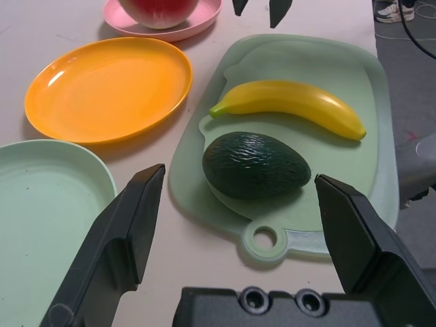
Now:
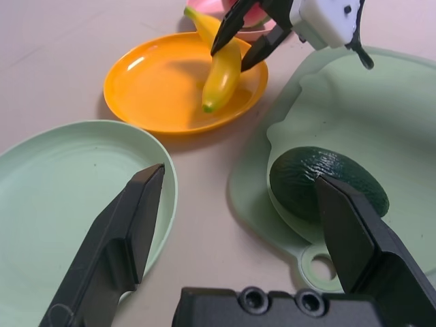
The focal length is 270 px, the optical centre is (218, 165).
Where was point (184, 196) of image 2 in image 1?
hidden
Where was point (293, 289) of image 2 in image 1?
[241, 263]
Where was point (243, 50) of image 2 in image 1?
[168, 51]
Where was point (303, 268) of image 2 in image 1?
[247, 243]
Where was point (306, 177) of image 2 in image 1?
[232, 160]
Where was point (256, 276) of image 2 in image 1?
[206, 260]
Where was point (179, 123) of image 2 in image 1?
[112, 131]
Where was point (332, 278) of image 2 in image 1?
[272, 246]
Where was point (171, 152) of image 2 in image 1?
[106, 161]
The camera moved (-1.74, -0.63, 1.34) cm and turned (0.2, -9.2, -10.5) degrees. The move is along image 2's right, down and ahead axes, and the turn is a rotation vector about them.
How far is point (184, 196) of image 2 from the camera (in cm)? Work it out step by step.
Match in image 1: hidden, so can't triangulate
Depth by eye ≈ 25.3 cm
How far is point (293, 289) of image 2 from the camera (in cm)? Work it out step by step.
Match in image 1: (241, 263)
Lens distortion: small
Corrected for the turn = (241, 263) rotated by (-0.2, 9.2, 10.5) degrees = (266, 273)
Parallax in x = 266 - 293 = -27 px
Pixels from centre = 266 - 218 = 48 px
Depth = (focal length * move right - pixels from centre * move ahead) / parallax = (270 * (-1.74) - 48 * 1.34) / (-27) = (-469.8 - 64.32) / (-27) = -534.12 / (-27) = 19.8 cm
